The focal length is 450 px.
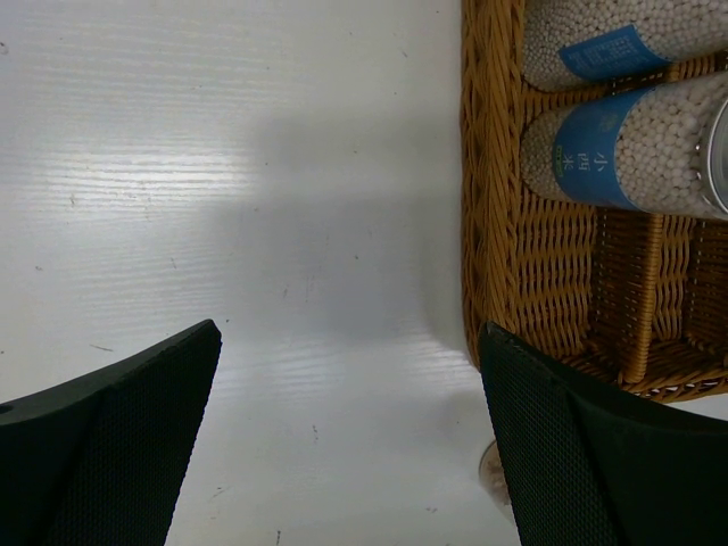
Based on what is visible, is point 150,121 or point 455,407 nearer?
point 150,121

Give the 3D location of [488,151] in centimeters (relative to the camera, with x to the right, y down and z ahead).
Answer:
(6.7, -6.7, 23.8)

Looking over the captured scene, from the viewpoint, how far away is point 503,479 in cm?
34.1

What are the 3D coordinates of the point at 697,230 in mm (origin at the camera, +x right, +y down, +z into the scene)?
(246, -34, 325)

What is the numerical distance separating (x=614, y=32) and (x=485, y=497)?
32.9cm

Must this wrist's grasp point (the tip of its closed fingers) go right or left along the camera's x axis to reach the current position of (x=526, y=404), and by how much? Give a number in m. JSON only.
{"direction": "right", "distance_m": 0.043}

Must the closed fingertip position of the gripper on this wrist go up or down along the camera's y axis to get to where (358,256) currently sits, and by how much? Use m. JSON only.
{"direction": "up", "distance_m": 0.030}

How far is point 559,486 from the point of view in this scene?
0.09 metres

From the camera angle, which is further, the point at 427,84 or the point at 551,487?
the point at 427,84

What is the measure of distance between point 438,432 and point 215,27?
0.30 meters

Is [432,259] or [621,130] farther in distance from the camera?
[432,259]

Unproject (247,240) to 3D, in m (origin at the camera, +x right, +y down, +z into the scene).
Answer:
(-0.071, -0.022, 0.272)

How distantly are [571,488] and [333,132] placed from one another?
9.16 inches

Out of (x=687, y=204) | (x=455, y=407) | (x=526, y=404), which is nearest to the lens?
(x=526, y=404)

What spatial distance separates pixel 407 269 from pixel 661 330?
21.3 cm

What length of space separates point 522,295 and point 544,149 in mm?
102

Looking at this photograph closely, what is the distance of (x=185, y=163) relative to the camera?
25.5 cm

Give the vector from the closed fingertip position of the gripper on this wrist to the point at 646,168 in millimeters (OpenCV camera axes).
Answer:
(126, -62, 38)

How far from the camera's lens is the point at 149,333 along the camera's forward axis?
0.894ft

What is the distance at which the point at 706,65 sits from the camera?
300mm

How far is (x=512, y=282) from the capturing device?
0.25m

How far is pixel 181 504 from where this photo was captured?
0.30m

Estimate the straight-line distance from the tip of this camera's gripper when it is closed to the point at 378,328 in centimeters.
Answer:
15.5

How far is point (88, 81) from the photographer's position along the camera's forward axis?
0.773 ft

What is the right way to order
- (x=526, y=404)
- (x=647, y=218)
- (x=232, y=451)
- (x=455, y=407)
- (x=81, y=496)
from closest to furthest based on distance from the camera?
(x=81, y=496)
(x=526, y=404)
(x=647, y=218)
(x=232, y=451)
(x=455, y=407)

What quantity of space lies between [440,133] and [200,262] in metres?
0.17

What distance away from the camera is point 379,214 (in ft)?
0.94
